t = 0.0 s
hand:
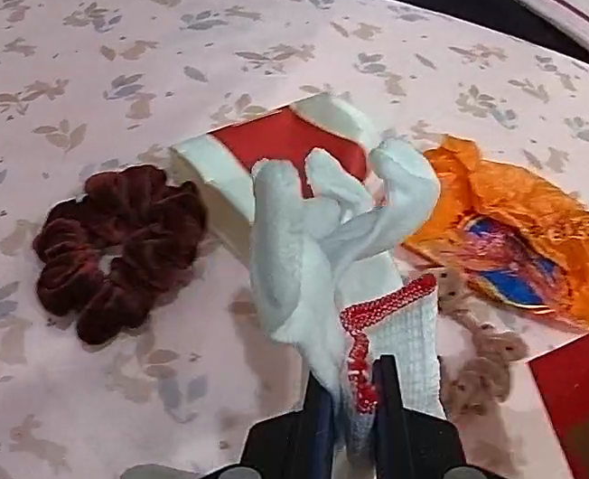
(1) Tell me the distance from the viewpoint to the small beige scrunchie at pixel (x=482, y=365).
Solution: Approximately 9.7 inches
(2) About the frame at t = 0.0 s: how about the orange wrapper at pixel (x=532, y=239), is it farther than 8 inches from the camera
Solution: Yes
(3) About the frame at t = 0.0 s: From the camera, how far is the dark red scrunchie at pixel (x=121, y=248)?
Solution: Approximately 9.2 inches
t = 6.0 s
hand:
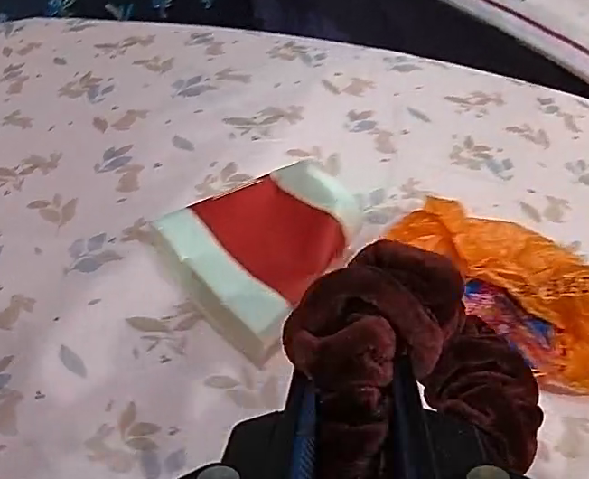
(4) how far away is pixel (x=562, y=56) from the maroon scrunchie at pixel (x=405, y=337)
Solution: Approximately 16.8 inches
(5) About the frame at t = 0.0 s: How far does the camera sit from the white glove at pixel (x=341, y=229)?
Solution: Approximately 5.2 inches
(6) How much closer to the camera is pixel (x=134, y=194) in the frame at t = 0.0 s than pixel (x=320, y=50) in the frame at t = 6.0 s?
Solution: 6.8 inches
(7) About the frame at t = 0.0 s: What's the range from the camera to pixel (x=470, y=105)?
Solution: Approximately 14.1 inches
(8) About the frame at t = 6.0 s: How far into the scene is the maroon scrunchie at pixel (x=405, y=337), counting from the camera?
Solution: Approximately 4.5 inches
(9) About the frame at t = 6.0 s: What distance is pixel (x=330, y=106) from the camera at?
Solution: Approximately 14.8 inches
